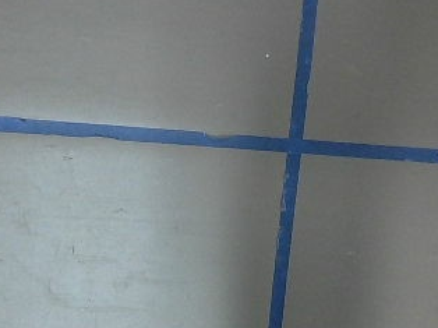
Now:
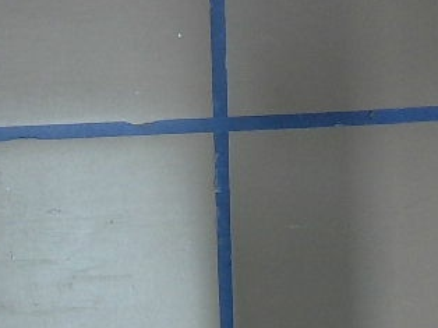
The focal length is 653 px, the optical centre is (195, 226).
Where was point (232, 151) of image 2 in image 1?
[302, 173]
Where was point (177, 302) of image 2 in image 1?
[228, 313]
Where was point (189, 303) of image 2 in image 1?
[239, 316]
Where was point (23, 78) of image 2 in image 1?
[109, 79]
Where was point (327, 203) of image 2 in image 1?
[386, 234]
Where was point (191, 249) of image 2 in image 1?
[249, 263]
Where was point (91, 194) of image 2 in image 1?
[159, 199]
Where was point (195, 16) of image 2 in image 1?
[285, 39]
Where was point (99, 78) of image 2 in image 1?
[183, 88]
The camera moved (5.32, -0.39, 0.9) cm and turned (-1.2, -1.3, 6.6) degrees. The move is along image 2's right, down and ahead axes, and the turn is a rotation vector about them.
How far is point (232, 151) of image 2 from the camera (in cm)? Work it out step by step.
In image 1: (302, 173)
Lens distortion: small
With the camera's turn undone = (302, 173) rotated by (1.2, 1.3, -6.6) degrees = (310, 146)
Shift in x = 310 - 232 = 78 px
Pixels from centre = 310 - 195 = 115 px
Depth = (focal length * move right - pixels from centre * move ahead) / shift = (653 * 5.32 - 115 * 0.9) / 78 = (3473.96 - 103.5) / 78 = 3370.46 / 78 = 43.2 cm
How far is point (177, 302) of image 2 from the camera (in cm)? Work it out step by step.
In image 1: (228, 313)
Lens distortion: small
With the camera's turn undone = (228, 313) rotated by (1.2, 1.3, -6.6) degrees = (252, 294)
Shift in x = 252 - 177 = 75 px
Pixels from centre = 252 - 195 = 57 px
Depth = (focal length * move right - pixels from centre * move ahead) / shift = (653 * 5.32 - 57 * 0.9) / 75 = (3473.96 - 51.3) / 75 = 3422.66 / 75 = 45.6 cm
